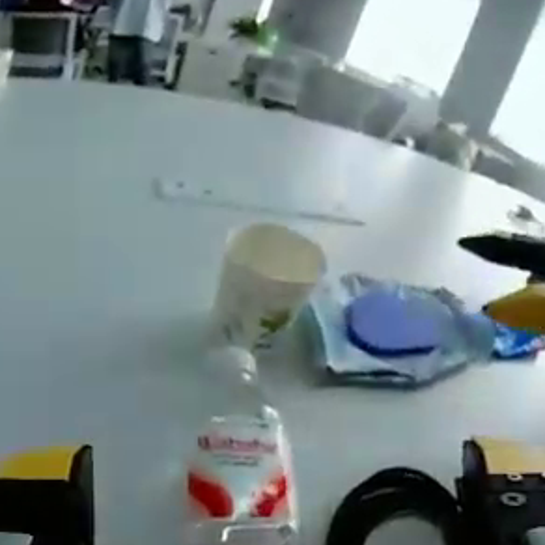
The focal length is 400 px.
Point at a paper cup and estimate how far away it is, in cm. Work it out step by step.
Location: (258, 247)
Edges: (222, 266), (300, 306)
Size in the image = √((300 - 222)² + (306 - 266)²) = 88 px
True size ≈ 5.8 cm
Depth = focal length · true size / size in the image = 400 · 5.8 / 88 = 26.4 cm
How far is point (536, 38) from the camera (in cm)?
187.0
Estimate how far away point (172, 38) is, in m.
2.465
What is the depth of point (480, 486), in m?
0.079
